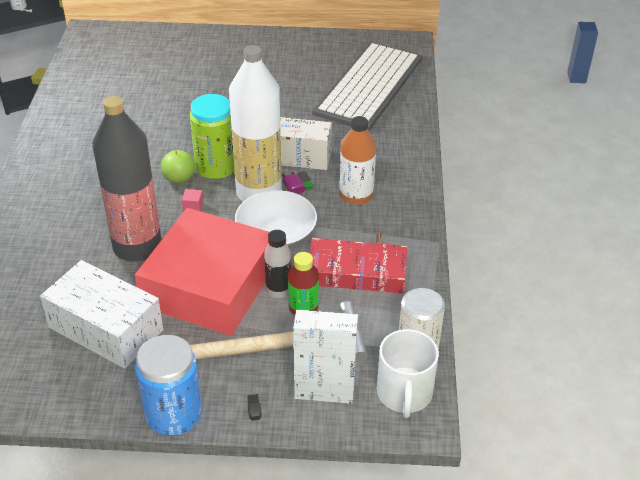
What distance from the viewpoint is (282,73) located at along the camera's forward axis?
2.113 metres

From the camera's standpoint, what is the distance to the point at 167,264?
156.3 centimetres

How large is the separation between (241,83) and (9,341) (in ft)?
1.887

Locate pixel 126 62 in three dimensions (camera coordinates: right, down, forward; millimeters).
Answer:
(-436, -400, 2140)

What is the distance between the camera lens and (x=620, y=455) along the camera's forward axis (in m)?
2.188

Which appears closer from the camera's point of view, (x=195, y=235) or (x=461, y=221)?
(x=195, y=235)

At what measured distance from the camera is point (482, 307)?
8.269ft

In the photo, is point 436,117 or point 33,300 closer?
point 33,300

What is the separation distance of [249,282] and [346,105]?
1.919 feet

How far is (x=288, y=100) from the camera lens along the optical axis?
2.038 m

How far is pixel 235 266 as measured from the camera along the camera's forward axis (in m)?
1.561

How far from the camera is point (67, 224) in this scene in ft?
5.729

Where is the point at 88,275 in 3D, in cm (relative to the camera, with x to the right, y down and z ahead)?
(-37.6, 5.8, 154.4)

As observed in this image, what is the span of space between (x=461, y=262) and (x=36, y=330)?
138.6cm

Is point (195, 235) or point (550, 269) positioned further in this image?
point (550, 269)

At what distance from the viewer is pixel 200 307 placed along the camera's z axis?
1534 mm

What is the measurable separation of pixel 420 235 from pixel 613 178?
139.5 centimetres
